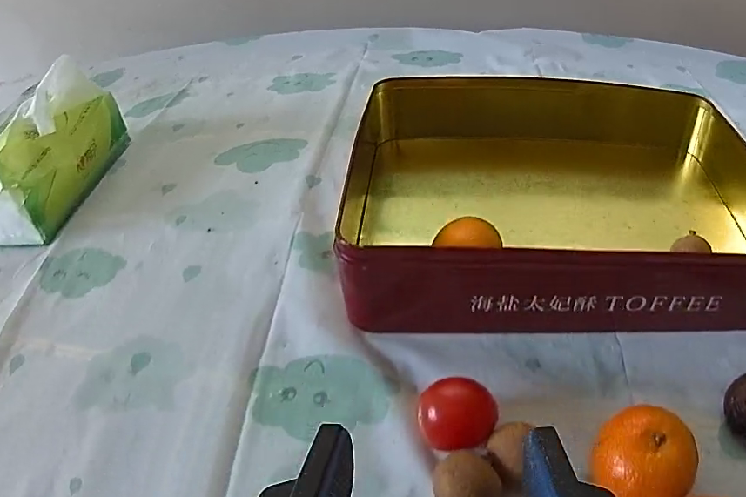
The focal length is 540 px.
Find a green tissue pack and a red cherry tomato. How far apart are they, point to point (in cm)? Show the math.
Green tissue pack: at (62, 141), depth: about 31.4 cm
Red cherry tomato: at (458, 412), depth: about 19.4 cm
Difference across the image: about 32.6 cm
Depth difference = 31.4 - 19.4 = 12.0 cm
Straight-line distance = sqrt(difference across the image^2 + depth difference^2) = sqrt(32.6^2 + 12.0^2) = 34.7 cm
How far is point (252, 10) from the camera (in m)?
0.640
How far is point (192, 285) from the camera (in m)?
0.276
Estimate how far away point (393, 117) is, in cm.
35.6
